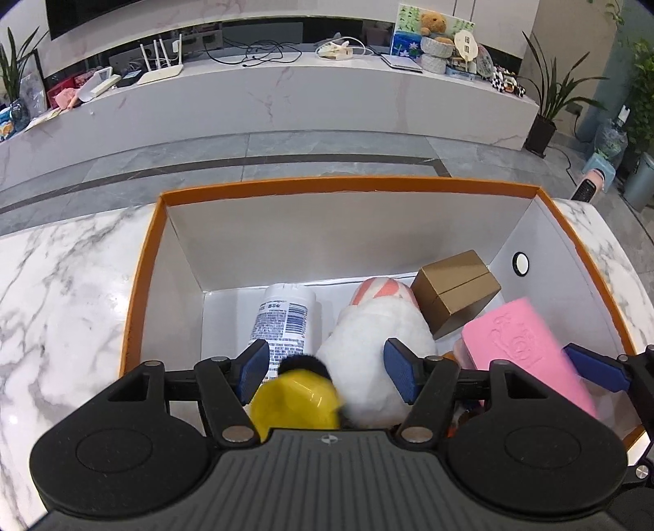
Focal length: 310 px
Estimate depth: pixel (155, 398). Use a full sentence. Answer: In this image, the depth of pixel (155, 398) is roughly 6.9 cm.
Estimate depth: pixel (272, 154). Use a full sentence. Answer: In this image, the depth of pixel (272, 154) is roughly 106.6 cm.
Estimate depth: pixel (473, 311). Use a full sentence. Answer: In this image, the depth of pixel (473, 311) is roughly 21.6 cm.
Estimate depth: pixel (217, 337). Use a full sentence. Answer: In this image, the depth of pixel (217, 337) is roughly 21.5 cm.
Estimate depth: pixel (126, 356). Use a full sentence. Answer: In this image, the depth of pixel (126, 356) is roughly 11.0 cm.
